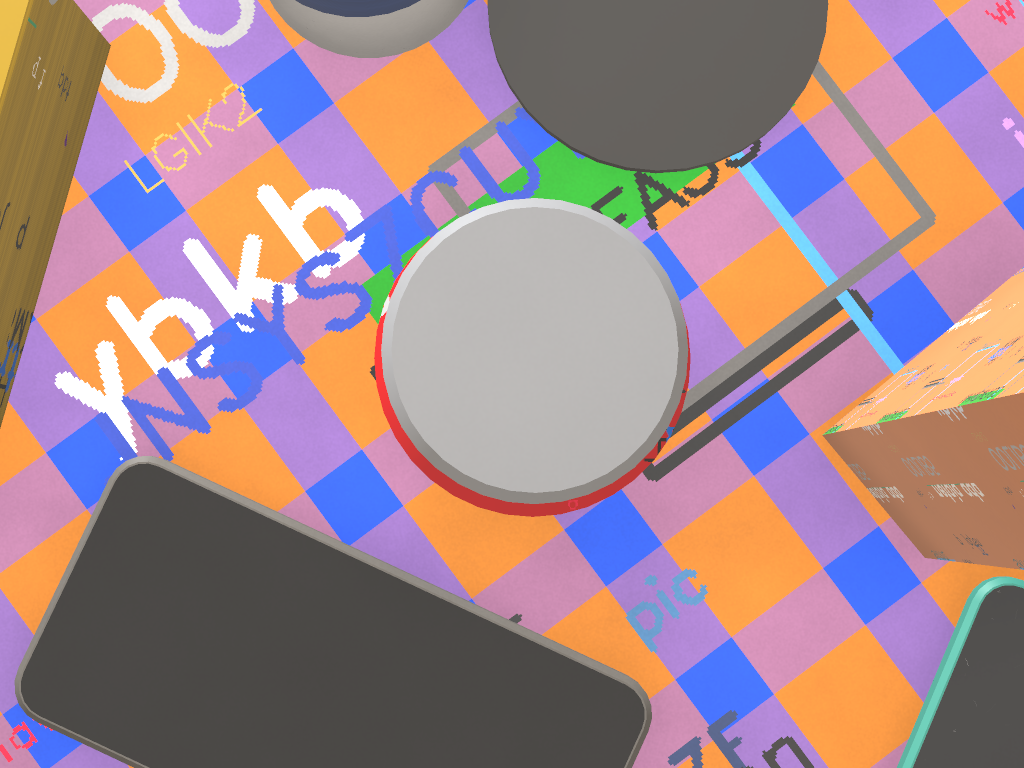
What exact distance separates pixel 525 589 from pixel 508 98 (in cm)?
12.8

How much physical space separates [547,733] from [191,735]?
8.9 cm

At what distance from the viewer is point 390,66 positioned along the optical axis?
1.548 feet

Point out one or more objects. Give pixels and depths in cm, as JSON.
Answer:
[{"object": "phone", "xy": [296, 651], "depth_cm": 45.3}]

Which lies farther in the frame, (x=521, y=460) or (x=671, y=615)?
(x=671, y=615)

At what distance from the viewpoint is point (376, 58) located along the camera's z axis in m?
0.472

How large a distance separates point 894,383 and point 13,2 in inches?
8.97

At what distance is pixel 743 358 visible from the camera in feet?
1.534

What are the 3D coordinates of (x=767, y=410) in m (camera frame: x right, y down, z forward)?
(0.066, 0.007, 0.467)

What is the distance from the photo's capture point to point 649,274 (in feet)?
1.075

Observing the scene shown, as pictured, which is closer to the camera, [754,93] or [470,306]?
[470,306]

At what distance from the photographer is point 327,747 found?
1.482 feet

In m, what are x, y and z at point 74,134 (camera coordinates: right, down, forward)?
(-0.112, -0.064, 0.459)

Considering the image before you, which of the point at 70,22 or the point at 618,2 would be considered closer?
the point at 70,22

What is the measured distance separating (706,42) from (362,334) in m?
0.118

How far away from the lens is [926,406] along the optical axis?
363mm

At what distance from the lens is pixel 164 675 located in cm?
45.2

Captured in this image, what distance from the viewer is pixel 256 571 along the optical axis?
1.491 feet
